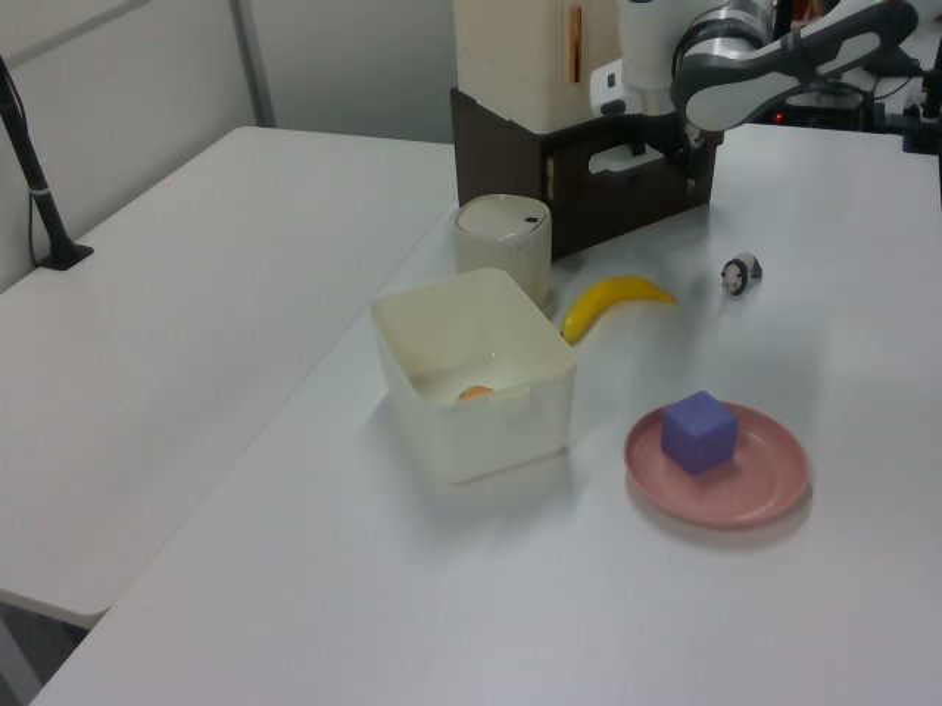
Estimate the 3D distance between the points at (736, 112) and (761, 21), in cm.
11.2
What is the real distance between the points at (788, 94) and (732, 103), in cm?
5.9
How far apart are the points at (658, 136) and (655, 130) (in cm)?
1.2
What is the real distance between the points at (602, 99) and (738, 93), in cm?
21.5
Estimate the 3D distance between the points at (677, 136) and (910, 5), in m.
0.358
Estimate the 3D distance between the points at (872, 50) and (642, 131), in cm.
33.4
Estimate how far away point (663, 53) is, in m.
1.055
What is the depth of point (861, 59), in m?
0.926
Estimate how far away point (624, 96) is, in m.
1.130
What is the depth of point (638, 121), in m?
1.189
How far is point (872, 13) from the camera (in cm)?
88.3
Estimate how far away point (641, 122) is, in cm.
118.4
